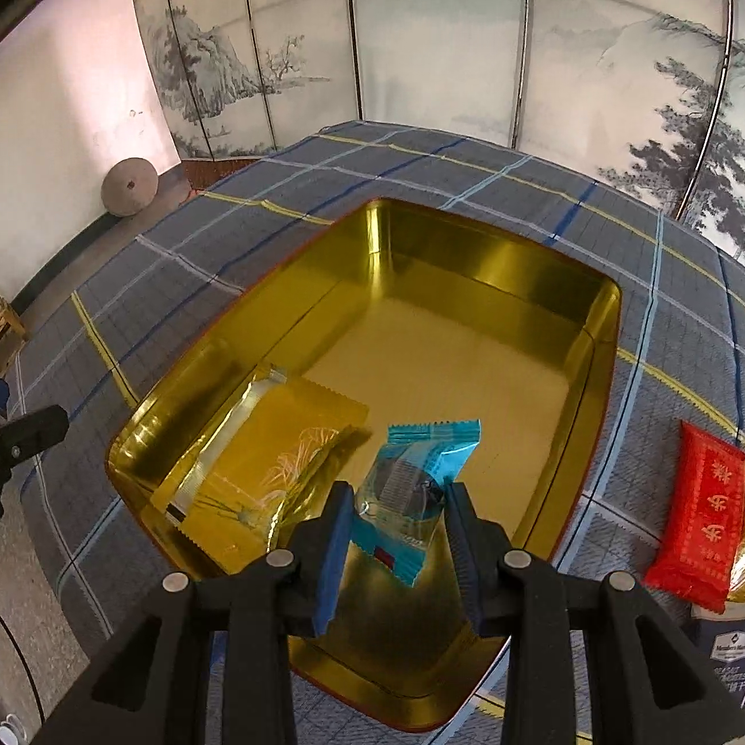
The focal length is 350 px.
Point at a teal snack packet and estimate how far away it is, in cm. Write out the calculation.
Location: (402, 494)
Edges: (376, 559), (438, 422)
Apparent span = √((438 − 376)² + (559 − 422)²) = 150 px
True span ≈ 5.3 cm
Distance = focal length × true span / apparent span = 350 × 5.3 / 150 = 12.4 cm
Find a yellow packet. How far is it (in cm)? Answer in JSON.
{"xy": [248, 486], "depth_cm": 14.4}
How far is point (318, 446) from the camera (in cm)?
15.6
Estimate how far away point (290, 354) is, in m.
0.207
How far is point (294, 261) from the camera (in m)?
0.186
